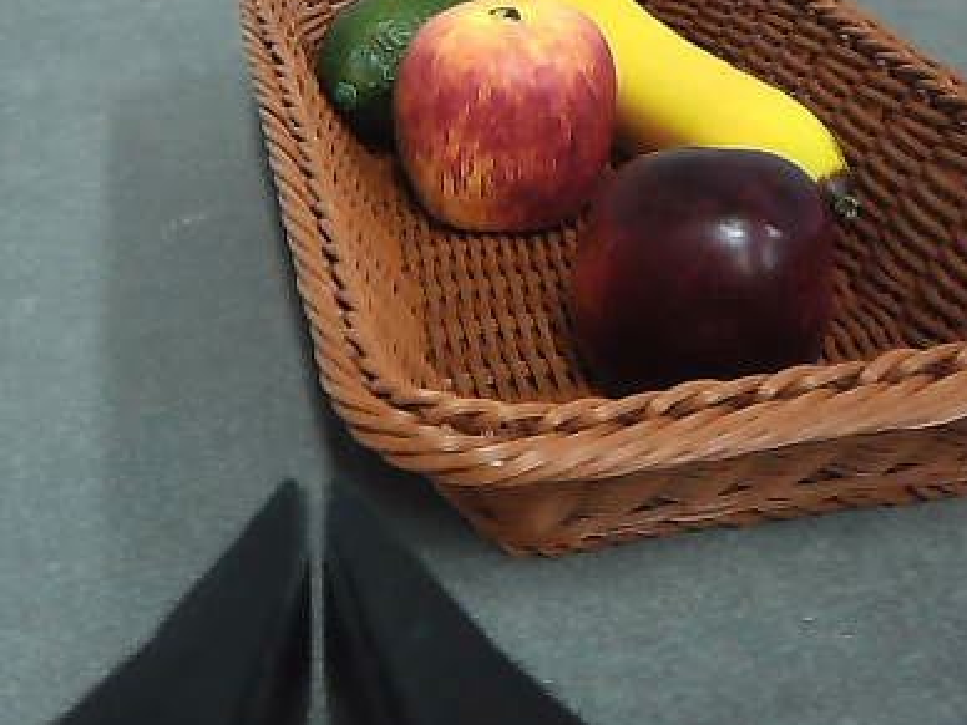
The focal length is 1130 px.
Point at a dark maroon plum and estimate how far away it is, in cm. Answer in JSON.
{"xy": [704, 267], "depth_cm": 26.1}
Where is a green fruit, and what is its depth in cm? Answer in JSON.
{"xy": [387, 43], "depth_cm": 38.7}
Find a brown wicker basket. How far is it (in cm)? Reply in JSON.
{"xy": [674, 449], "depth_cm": 21.0}
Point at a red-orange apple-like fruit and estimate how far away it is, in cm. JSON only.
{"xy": [504, 113], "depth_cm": 32.7}
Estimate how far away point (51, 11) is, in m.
0.593
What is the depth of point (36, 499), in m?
0.293
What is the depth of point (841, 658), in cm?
23.8
